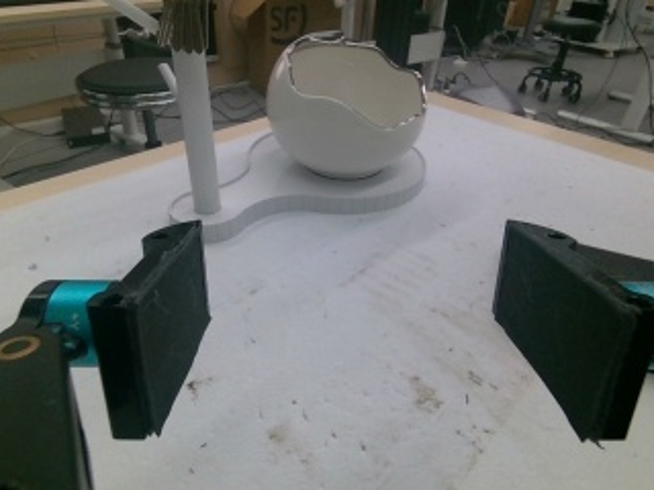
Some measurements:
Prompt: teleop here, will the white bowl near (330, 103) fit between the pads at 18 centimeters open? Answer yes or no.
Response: yes

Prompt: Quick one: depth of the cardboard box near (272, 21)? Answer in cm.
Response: 241 centimeters

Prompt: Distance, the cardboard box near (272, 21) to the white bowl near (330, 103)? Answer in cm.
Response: 239 centimeters

